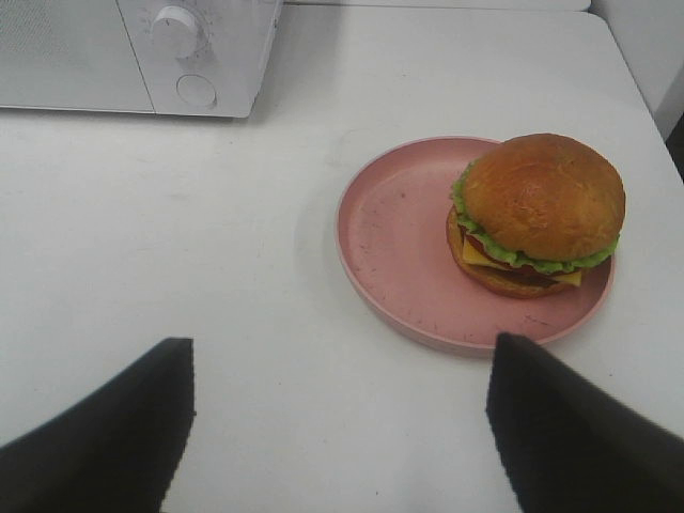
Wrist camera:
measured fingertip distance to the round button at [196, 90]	43 cm
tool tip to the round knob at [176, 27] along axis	36 cm
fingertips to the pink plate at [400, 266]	31 cm
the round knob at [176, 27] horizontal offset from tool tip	12 cm to the left
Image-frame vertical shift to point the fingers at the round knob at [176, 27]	up
